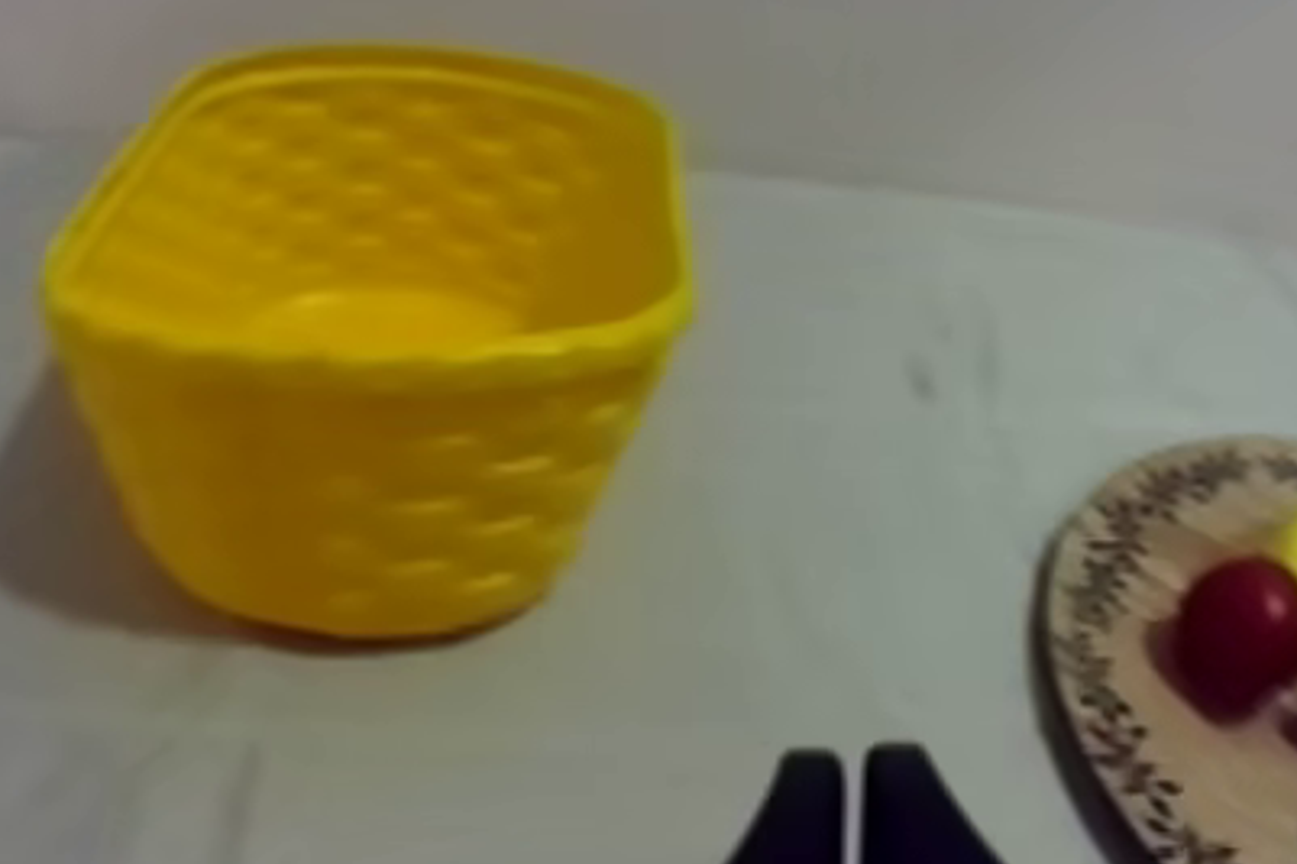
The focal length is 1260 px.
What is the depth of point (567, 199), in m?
0.486
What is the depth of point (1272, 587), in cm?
40.5
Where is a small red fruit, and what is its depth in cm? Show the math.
Pixel: (1240, 639)
Endpoints: (1189, 685), (1296, 577)
Span in pixels = √((1296 - 1189)² + (685 - 577)²) = 152 px
True span ≈ 5.2 cm
Depth = focal length · true span / span in pixels = 1260 · 5.2 / 152 = 43.1 cm
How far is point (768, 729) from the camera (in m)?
0.379
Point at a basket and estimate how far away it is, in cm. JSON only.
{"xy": [373, 292], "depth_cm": 50.4}
